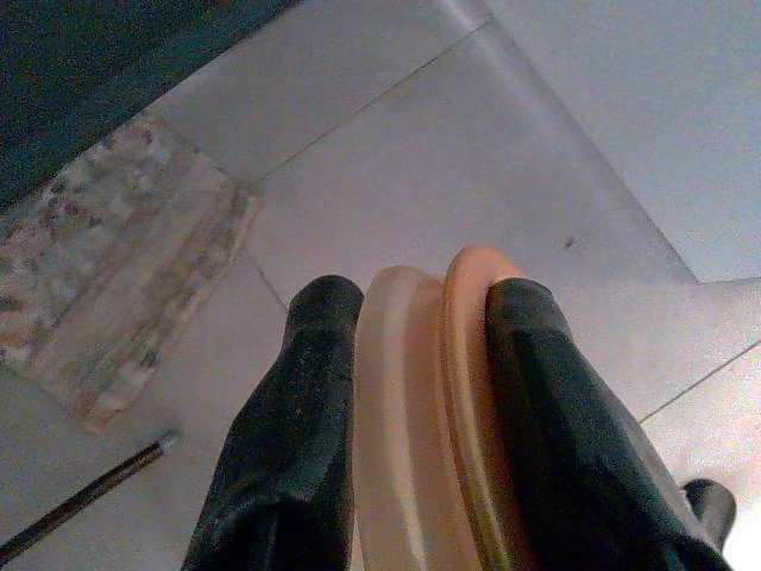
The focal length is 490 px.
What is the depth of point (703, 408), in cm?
63.8
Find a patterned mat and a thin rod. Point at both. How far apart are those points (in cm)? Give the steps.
Patterned mat: at (108, 286), depth ≈ 71.3 cm
Thin rod: at (85, 500), depth ≈ 61.1 cm
Gap in the image plane ≈ 27.1 cm
Depth gap = 71.3 − 61.1 = 10.2 cm
Straight-line distance = √(gap in the image plane² + depth gap²) = √(27.1² + 10.2²) = 29.0 cm
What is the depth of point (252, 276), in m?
0.703
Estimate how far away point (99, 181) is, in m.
0.716
